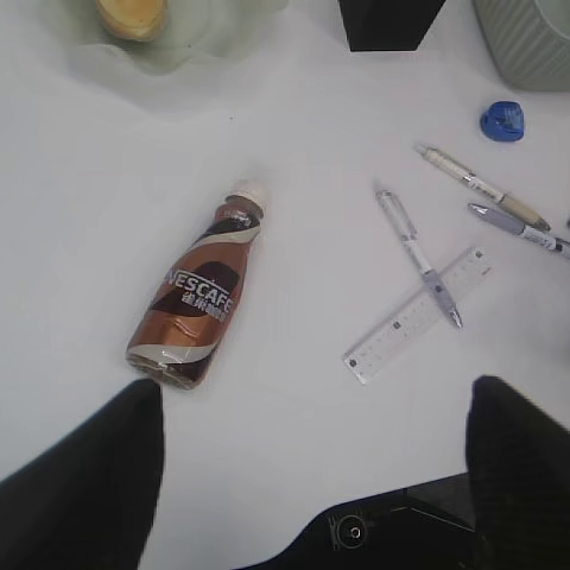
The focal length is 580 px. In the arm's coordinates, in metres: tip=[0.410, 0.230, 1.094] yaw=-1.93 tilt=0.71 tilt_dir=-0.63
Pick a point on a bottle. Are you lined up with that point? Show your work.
Bottle: at (184, 323)
Going straight down, the gripper lands at: (206, 443)
Error right in the image ≈ -0.024 m
Error up in the image ≈ 0.078 m
Image right, in the arm's axes = (cos(yaw), sin(yaw)) = (cos(-1.93), sin(-1.93)) = (-0.352, -0.936)
Image up, in the arm's axes = (-sin(yaw), cos(yaw)) = (0.936, -0.352)
Move = error right × image right + error up × image up = -0.024 × (-0.352, -0.936) + 0.078 × (0.936, -0.352) = (0.081, -0.005) m
New position = tip + move = (0.410, 0.230) + (0.081, -0.005) = (0.491, 0.225) m
Distance to move = √(0.081² + (-0.005)²) = 0.081 m
Lined up (within 0.02 m)? 0.081 ≥ 0.02, so no
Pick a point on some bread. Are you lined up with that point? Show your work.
Bread: at (137, 20)
Going straight down, the gripper lands at: (206, 443)
Error right in the image ≈ -0.079 m
Error up in the image ≈ 0.323 m
Image right, in the arm's axes = (cos(yaw), sin(yaw)) = (cos(-1.93), sin(-1.93)) = (-0.352, -0.936)
Image up, in the arm's axes = (-sin(yaw), cos(yaw)) = (0.936, -0.352)
Move = error right × image right + error up × image up = -0.079 × (-0.352, -0.936) + 0.323 × (0.936, -0.352) = (0.330, -0.040) m
New position = tip + move = (0.410, 0.230) + (0.330, -0.040) = (0.740, 0.190) m
Distance to move = √(0.330² + (-0.040)²) = 0.332 m
Lined up (within 0.02 m)? 0.332 ≥ 0.02, so no
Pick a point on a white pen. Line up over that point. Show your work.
White pen: at (391, 204)
Going straight down, the gripper lands at: (206, 443)
Error right in the image ≈ 0.148 m
Error up in the image ≈ 0.205 m
Image right, in the arm's axes = (cos(yaw), sin(yaw)) = (cos(-1.93), sin(-1.93)) = (-0.352, -0.936)
Image up, in the arm's axes = (-sin(yaw), cos(yaw)) = (0.936, -0.352)
Move = error right × image right + error up × image up = 0.148 × (-0.352, -0.936) + 0.205 × (0.936, -0.352) = (0.140, -0.211) m
New position = tip + move = (0.410, 0.230) + (0.140, -0.211) = (0.550, 0.019) m
Distance to move = √(0.140² + (-0.211)²) = 0.253 m
Lined up before moving (within 0.02 m)? 0.253 ≥ 0.02, so no
